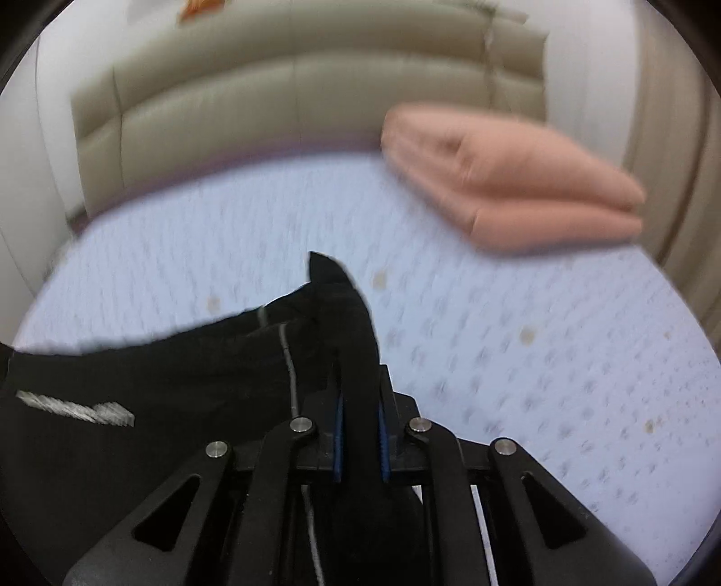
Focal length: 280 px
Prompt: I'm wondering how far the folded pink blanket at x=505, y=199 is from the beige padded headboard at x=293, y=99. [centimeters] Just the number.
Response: 65.2

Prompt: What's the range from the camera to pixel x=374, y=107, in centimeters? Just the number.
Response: 67.9

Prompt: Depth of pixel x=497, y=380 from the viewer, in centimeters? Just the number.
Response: 24.2

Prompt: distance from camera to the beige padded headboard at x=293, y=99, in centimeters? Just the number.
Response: 63.7

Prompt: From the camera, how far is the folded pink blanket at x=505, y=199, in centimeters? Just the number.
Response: 37.5

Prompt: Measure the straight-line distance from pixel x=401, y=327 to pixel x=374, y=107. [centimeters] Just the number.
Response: 71.4

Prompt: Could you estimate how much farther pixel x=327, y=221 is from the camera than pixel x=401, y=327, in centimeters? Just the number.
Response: 17.2

